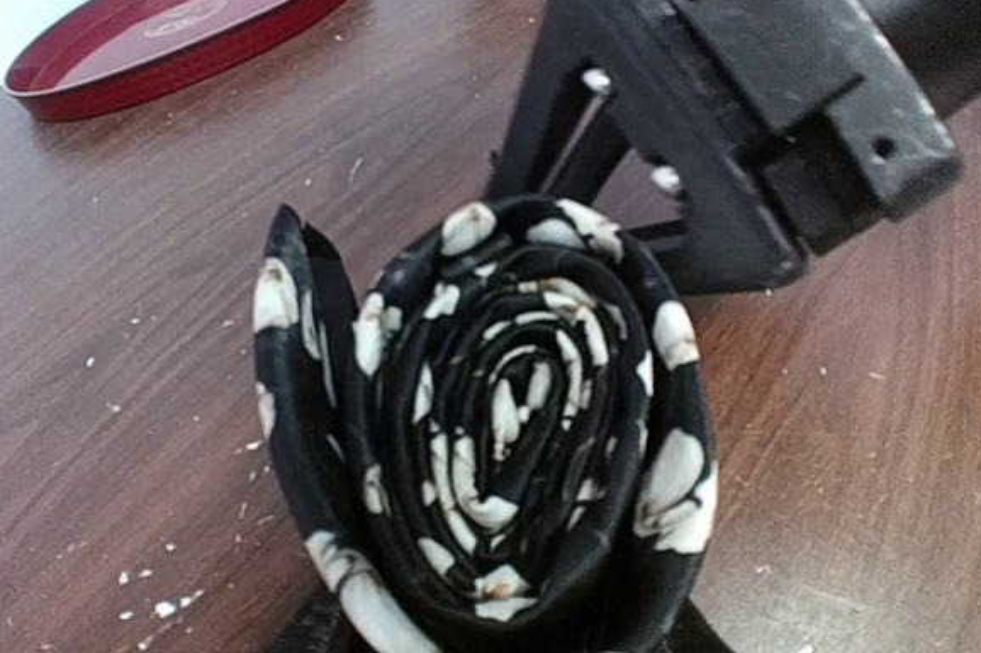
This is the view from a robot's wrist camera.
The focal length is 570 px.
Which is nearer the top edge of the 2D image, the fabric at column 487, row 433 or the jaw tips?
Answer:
the fabric at column 487, row 433
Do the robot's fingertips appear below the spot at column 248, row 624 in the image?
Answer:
no
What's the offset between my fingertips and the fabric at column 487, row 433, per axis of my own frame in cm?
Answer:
0.2cm left, 2.6cm up and 0.5cm forward
